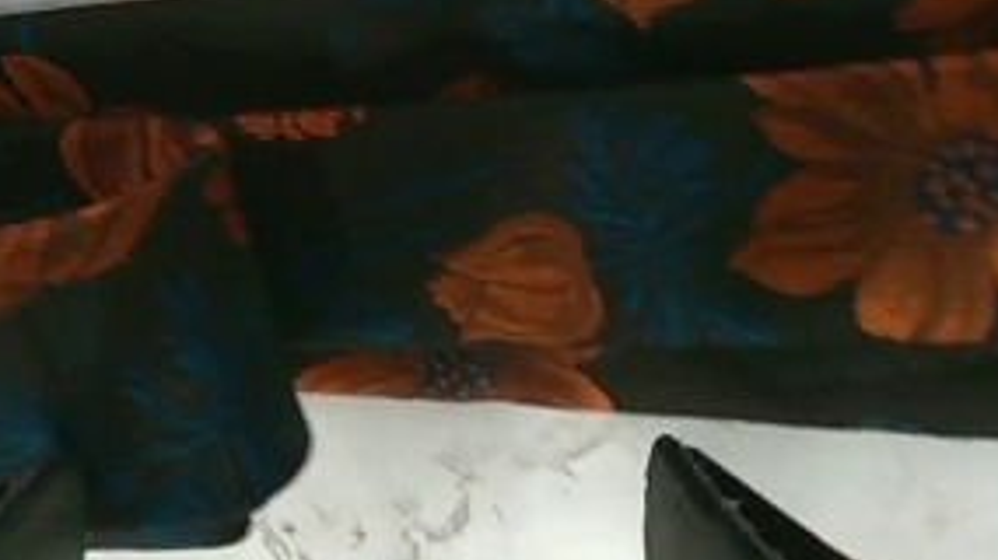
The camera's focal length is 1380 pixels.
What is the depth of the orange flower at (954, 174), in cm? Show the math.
True size ~ 3.0 cm
Edge pixels: (943, 61), (970, 340)
Size in pixels = sqrt((970 - 943)**2 + (340 - 61)**2) = 280 px
Distance = focal length * true size / size in pixels = 1380 * 3.0 / 280 = 14.8 cm
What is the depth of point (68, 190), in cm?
16.9
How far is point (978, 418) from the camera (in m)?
0.156
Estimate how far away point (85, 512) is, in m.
0.148
